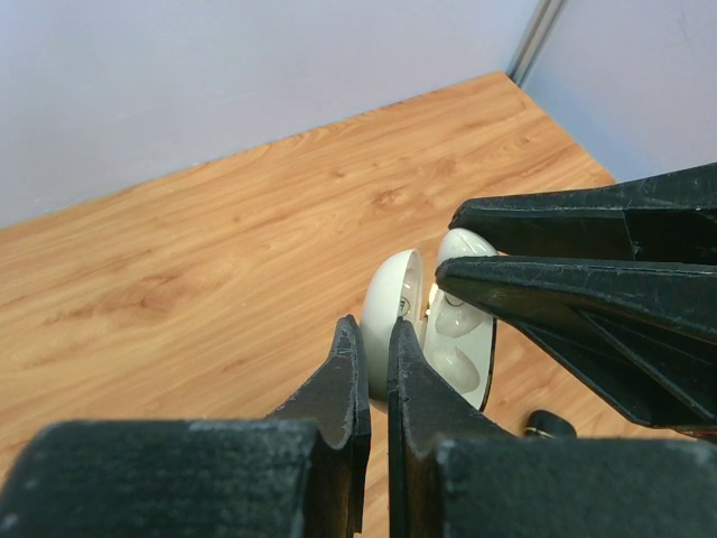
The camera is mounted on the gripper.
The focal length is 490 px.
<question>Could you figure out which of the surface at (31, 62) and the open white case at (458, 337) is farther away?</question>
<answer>The surface at (31, 62), it's more distant.</answer>
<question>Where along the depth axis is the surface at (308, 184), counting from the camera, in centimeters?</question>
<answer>Roughly 63.5 cm from the viewpoint.</answer>
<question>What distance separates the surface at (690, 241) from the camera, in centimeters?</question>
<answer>The depth is 11.0 cm.</answer>
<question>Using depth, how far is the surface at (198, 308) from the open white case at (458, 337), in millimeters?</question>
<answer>My estimate is 425 mm.</answer>
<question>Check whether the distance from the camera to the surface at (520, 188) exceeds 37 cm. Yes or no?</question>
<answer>Yes.</answer>
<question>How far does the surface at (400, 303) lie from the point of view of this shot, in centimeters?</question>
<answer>It's about 14.3 cm away.</answer>
